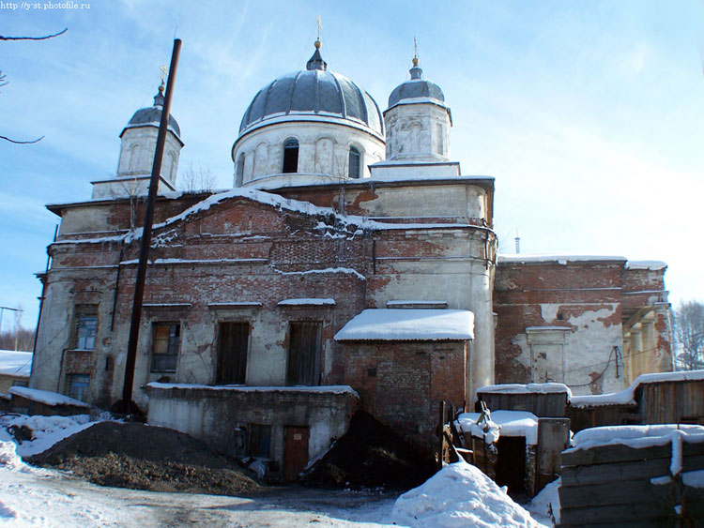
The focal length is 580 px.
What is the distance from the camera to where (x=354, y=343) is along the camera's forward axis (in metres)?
13.7

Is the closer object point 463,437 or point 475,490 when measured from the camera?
point 475,490

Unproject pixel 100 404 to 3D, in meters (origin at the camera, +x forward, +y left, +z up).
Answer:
(16.69, 7.18, -4.03)

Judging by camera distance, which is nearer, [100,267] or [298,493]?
[298,493]

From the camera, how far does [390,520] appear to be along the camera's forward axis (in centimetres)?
711

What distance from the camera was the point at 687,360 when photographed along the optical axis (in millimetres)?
48344

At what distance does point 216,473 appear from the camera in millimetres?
10453

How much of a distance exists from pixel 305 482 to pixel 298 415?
211cm

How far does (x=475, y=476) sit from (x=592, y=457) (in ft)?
7.94

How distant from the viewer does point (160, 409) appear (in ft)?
48.1

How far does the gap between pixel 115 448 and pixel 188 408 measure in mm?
3556

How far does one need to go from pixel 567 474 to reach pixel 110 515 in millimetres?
4874

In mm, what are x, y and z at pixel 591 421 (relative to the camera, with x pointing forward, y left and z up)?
(11141, -4579, -3011)

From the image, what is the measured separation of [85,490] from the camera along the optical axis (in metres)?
8.26

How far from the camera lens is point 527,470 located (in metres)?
9.60

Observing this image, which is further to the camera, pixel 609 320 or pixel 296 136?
pixel 296 136

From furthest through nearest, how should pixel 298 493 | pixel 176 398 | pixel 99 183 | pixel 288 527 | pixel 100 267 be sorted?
pixel 99 183, pixel 100 267, pixel 176 398, pixel 298 493, pixel 288 527

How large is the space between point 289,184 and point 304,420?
31.9 feet

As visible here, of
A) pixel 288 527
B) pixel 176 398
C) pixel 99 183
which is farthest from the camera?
pixel 99 183

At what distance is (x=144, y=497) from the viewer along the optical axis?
8289 millimetres

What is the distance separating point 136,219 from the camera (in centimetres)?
1838

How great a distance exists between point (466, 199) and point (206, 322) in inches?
315

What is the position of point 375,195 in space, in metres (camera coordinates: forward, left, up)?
(16.66, -0.68, 1.96)
